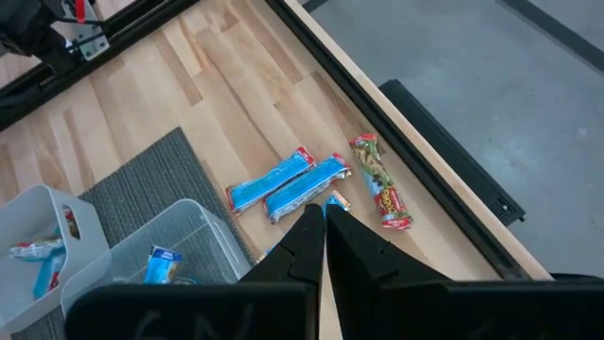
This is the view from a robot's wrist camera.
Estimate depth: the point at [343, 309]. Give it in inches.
Depth: 3.3 in.
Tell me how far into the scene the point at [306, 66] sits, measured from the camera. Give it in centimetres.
Maybe 48.7 cm.
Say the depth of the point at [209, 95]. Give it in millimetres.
Approximately 506 mm.
